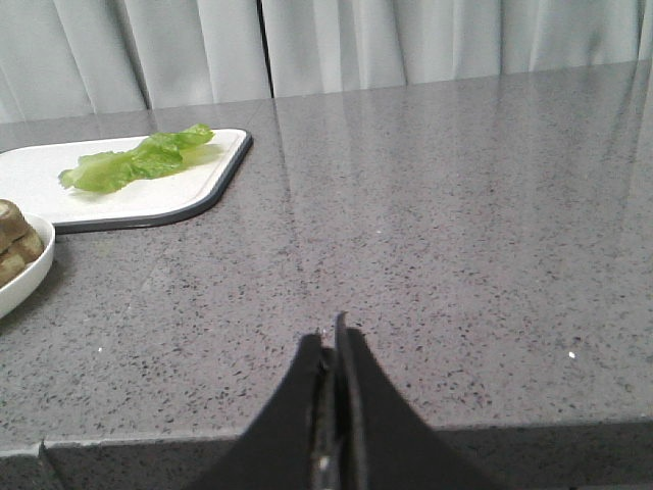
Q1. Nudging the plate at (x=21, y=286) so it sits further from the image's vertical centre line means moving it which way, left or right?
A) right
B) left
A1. B) left

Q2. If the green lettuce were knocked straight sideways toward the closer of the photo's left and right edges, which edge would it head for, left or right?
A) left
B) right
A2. A) left

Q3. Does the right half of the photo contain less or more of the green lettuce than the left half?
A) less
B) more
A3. A) less

